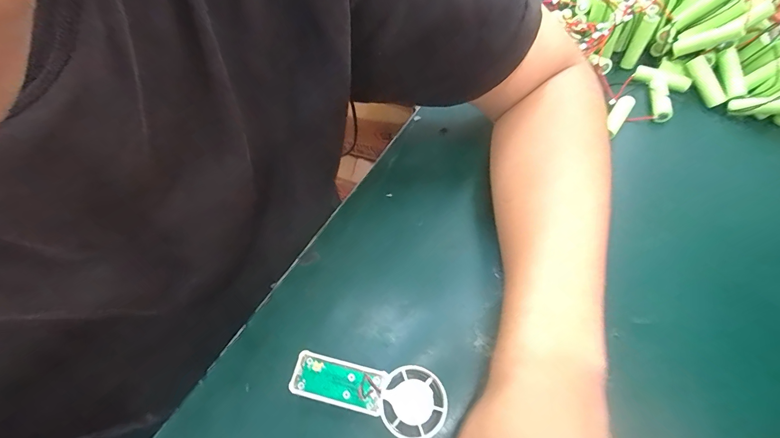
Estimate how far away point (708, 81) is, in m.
0.34
